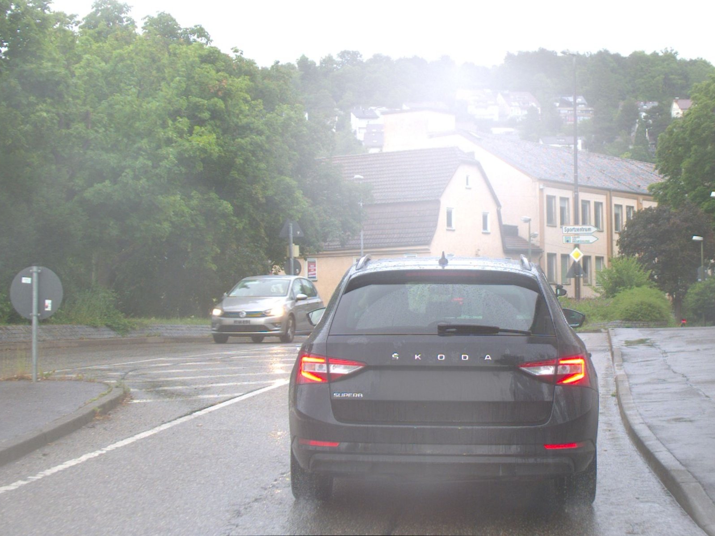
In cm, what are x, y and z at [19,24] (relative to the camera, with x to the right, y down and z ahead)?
(-616, -441, 2785)

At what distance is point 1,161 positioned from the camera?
1171 inches

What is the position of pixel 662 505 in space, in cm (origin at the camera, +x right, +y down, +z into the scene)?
(180, 140, 905)

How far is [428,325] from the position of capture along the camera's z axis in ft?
25.5

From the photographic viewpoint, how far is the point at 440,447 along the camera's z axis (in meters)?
7.73

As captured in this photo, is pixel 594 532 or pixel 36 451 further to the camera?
pixel 36 451

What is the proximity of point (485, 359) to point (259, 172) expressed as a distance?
3784cm

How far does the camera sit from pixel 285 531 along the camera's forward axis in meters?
7.83

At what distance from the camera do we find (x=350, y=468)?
7.74m

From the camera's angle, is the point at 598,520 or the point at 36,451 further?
the point at 36,451

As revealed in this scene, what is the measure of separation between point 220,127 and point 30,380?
24273 mm

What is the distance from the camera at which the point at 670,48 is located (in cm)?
1660

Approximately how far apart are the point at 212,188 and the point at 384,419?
35.6m

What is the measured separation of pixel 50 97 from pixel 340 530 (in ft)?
84.9

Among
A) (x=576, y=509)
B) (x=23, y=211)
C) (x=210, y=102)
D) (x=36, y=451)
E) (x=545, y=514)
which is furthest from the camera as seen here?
(x=210, y=102)

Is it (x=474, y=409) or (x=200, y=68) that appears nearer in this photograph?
(x=474, y=409)

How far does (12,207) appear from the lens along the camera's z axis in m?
29.9

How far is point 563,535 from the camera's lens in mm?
7718

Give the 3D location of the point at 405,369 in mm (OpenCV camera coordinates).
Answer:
(241, 509, 7740)

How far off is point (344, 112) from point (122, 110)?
3119cm

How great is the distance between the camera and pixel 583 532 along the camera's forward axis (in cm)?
806

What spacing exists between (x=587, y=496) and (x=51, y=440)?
519 centimetres

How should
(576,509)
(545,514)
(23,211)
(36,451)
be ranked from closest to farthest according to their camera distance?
(576,509)
(545,514)
(36,451)
(23,211)
